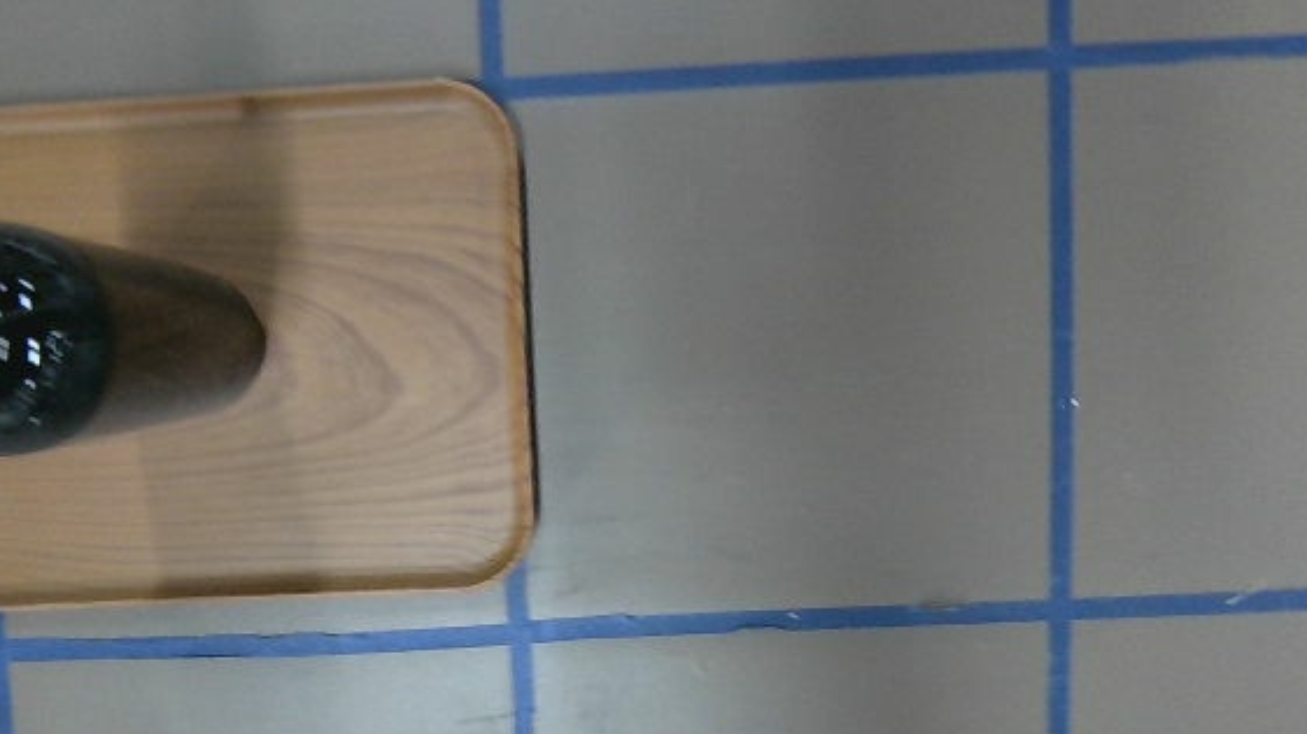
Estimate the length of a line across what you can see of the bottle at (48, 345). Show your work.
Actual size ≈ 6.5 cm
Edges: (48, 234), (48, 446)
Size in pixels = 446 − 234 = 212 px
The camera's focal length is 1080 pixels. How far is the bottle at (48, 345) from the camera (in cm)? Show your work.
Depth = focal length × actual size / size in pixels = 1080 × 6.5 / 212 = 33.1 cm
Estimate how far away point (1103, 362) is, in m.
0.47
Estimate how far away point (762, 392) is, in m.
0.47
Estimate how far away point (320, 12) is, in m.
0.47
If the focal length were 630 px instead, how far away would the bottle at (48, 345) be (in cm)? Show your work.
Depth = focal length × actual size / size in pixels = 630 × 6.5 / 212 = 19.3 cm
